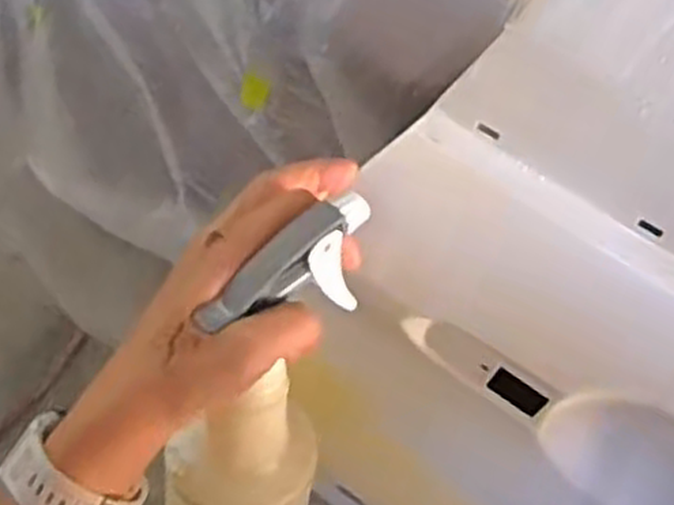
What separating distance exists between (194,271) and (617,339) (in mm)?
220

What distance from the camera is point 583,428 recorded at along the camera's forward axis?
519mm

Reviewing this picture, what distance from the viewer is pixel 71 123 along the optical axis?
0.78 m

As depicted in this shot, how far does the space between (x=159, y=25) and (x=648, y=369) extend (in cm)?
42.7

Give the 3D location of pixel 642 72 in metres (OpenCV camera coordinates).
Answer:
(0.136, -0.080, 0.393)

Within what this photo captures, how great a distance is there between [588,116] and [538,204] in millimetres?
60

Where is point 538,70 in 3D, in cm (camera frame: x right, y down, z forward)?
(9.6, -8.7, 42.0)

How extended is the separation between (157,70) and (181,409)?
1.157ft

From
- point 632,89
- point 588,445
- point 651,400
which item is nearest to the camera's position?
point 632,89

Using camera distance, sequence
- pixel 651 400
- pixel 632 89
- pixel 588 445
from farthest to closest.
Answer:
pixel 588 445, pixel 651 400, pixel 632 89

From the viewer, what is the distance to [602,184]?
44.3 centimetres

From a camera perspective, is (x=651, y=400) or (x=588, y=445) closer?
(x=651, y=400)

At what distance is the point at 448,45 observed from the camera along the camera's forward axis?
1.727 feet

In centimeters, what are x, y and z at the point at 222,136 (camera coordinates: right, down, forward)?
(-8.9, -9.1, 69.4)

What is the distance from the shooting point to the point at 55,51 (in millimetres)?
745

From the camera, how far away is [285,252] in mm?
418

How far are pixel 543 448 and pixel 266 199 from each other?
229 millimetres

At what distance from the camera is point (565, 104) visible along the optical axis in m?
0.43

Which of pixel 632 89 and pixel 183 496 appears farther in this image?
pixel 183 496

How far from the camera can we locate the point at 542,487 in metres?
0.58

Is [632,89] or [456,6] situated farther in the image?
[456,6]

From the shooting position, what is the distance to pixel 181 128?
70.0 cm

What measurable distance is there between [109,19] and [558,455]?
1.478 ft
